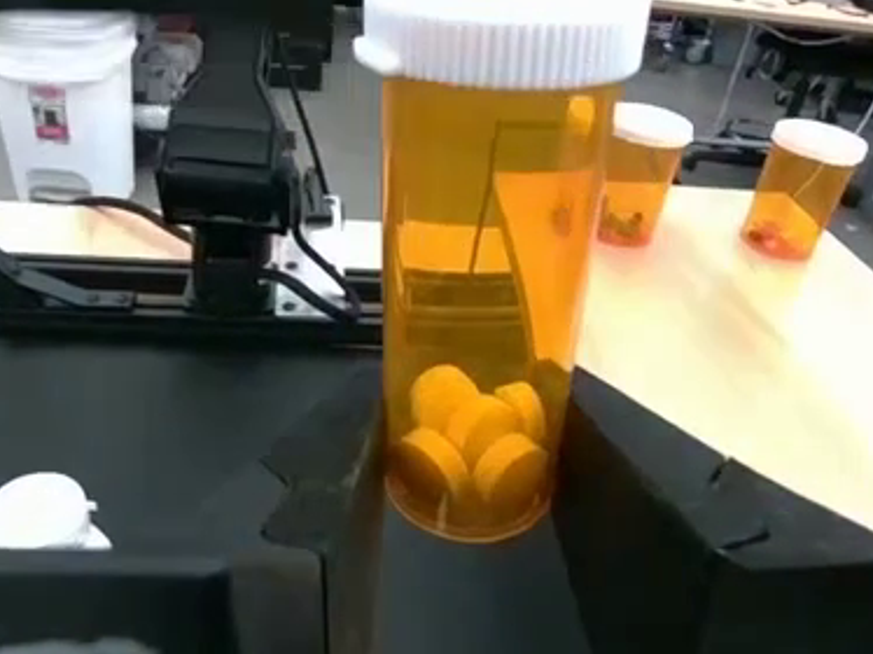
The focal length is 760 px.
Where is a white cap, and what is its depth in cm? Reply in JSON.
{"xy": [472, 26], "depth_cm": 6.3}
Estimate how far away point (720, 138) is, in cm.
314.2
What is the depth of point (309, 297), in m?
0.520
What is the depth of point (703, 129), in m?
3.252
